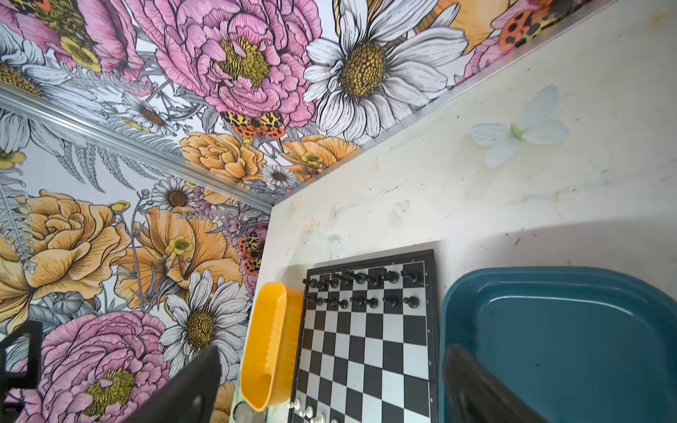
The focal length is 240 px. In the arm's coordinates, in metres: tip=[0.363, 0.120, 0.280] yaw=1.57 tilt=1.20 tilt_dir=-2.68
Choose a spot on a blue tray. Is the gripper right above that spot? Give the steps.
Blue tray: pixel (572, 332)
Spot straight below the gripper: (522, 363)
Gap right in the picture: about 0.049 m
Gap up in the picture: about 0.024 m
Picture right, in the arm's axes = (cos(yaw), sin(yaw)) = (cos(1.57), sin(1.57)) = (0.001, 1.000)
Picture up, in the arm's axes = (-sin(yaw), cos(yaw)) = (-1.000, 0.001)
Move = gap right * picture right + gap up * picture up = 0.049 * (0.001, 1.000) + 0.024 * (-1.000, 0.001) = (-0.024, 0.049) m
New position = tip + move = (0.363, 0.120) + (-0.024, 0.049) = (0.339, 0.169) m
Length of the move = sqrt((-0.024)^2 + 0.049^2) = 0.055 m
Lined up (within 0.02 m)? 0.055 >= 0.02, so no
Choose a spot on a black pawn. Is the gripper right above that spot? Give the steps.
Black pawn: pixel (410, 300)
Spot straight below the gripper: (522, 363)
Gap right in the picture: about -0.104 m
Gap up in the picture: about 0.076 m
Picture right, in the arm's axes = (cos(yaw), sin(yaw)) = (cos(1.57), sin(1.57)) = (0.001, 1.000)
Picture up, in the arm's axes = (-sin(yaw), cos(yaw)) = (-1.000, 0.001)
Move = gap right * picture right + gap up * picture up = -0.104 * (0.001, 1.000) + 0.076 * (-1.000, 0.001) = (-0.076, -0.104) m
New position = tip + move = (0.363, 0.120) + (-0.076, -0.104) = (0.287, 0.016) m
Length of the move = sqrt((-0.076)^2 + (-0.104)^2) = 0.129 m
Lined up (within 0.02 m)? 0.129 >= 0.02, so no
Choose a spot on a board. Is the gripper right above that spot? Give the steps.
Board: pixel (365, 373)
Spot straight below the gripper: (522, 363)
Gap right in the picture: about -0.207 m
Gap up in the picture: about -0.009 m
Picture right, in the arm's axes = (cos(yaw), sin(yaw)) = (cos(1.57), sin(1.57)) = (0.001, 1.000)
Picture up, in the arm's axes = (-sin(yaw), cos(yaw)) = (-1.000, 0.001)
Move = gap right * picture right + gap up * picture up = -0.207 * (0.001, 1.000) + (-0.009) * (-1.000, 0.001) = (0.009, -0.207) m
New position = tip + move = (0.363, 0.120) + (0.009, -0.207) = (0.372, -0.087) m
Length of the move = sqrt(0.009^2 + (-0.207)^2) = 0.207 m
Lined up (within 0.02 m)? 0.207 >= 0.02, so no
